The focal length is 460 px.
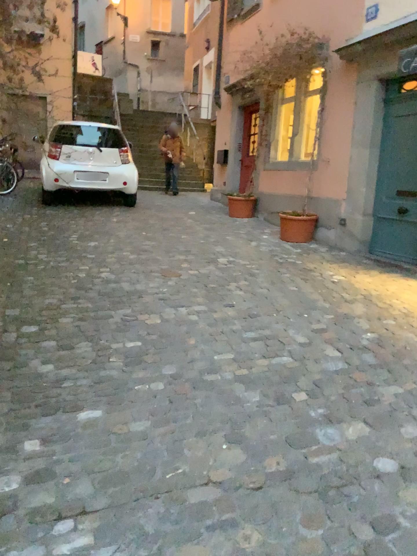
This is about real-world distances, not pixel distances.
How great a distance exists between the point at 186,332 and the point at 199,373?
0.58 m

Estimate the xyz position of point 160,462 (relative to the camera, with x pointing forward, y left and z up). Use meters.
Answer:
(1.85, 0.19, -0.77)

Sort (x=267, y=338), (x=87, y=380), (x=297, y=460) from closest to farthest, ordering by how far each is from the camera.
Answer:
(x=297, y=460) → (x=87, y=380) → (x=267, y=338)

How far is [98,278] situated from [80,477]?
2569 mm

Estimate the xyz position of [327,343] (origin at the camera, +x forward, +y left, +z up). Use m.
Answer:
(3.04, -0.80, -0.47)

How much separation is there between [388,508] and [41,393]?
5.47 feet

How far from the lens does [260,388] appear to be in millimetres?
2447

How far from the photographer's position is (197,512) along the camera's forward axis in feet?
5.25

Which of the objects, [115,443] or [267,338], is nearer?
[115,443]

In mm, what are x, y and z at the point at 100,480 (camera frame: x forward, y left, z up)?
(1738, 408, -788)

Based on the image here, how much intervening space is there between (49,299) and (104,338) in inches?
34.0

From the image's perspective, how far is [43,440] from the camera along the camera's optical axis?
1.97 meters

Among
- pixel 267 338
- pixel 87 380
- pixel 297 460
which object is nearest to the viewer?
pixel 297 460

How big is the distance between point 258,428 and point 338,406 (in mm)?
476

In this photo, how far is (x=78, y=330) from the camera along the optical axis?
3.08 m

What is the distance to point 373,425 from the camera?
2158 mm

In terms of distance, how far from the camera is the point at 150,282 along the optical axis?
4121mm

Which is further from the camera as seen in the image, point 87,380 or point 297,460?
point 87,380

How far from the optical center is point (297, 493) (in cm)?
171

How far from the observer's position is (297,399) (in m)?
2.35

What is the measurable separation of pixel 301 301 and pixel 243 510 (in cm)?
235

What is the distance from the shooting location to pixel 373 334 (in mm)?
3201

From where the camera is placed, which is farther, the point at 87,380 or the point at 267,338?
the point at 267,338
